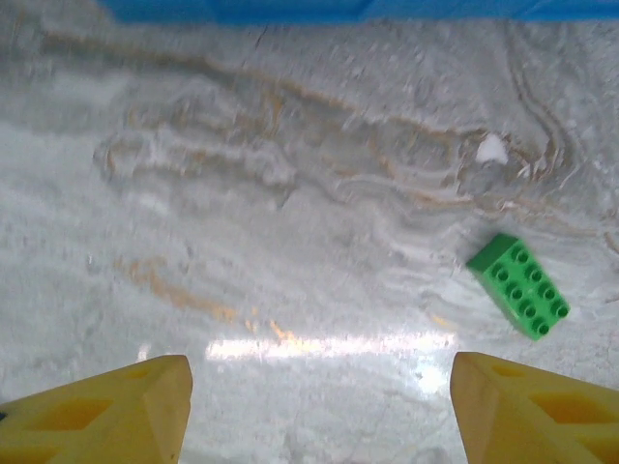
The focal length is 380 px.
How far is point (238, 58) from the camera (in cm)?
19.9
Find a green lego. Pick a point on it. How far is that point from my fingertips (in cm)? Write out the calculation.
Where the fingertips would meet: at (319, 375), depth ≈ 9.3 cm
Green lego: at (506, 268), depth ≈ 22.3 cm
Ahead = object depth - fingertip depth = 22.3 - 9.3 = 13.0 cm
Right of the fingertips ≈ 11.2 cm
Down from the fingertips ≈ -1.4 cm
Total distance = sqrt(ahead^2 + right^2 + down^2) = sqrt(13.0^2 + 11.2^2 + (-1.4)^2) = 17.2 cm
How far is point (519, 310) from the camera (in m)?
0.232
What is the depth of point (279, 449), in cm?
24.2
